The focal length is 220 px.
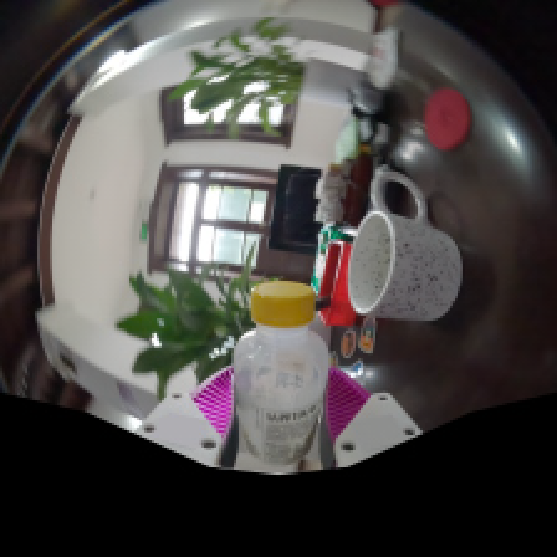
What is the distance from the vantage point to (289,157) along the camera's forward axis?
14.092ft

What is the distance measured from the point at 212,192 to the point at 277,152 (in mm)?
1690

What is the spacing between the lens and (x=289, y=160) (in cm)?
431.0

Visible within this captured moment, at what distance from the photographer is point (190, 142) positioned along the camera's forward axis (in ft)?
13.012

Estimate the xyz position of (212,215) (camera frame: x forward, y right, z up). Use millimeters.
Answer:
(4622, -1497, 1415)

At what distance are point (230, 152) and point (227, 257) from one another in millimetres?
2412

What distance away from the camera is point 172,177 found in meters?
4.215

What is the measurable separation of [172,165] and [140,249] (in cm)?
210.3

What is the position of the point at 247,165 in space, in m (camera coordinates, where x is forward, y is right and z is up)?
(4.279, -0.689, 2.455)

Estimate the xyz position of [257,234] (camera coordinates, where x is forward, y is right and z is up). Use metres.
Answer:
(4.854, -0.489, 0.969)

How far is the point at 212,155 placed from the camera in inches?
162.80

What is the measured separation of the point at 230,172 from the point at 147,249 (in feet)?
8.431

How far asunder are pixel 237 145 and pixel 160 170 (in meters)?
1.869

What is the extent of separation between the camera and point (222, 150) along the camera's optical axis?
4.118 meters

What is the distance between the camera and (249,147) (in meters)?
4.155

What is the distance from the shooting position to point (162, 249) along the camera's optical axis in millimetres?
4549

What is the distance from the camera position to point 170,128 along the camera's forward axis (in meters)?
3.559

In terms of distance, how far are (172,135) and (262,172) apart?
2.393 m
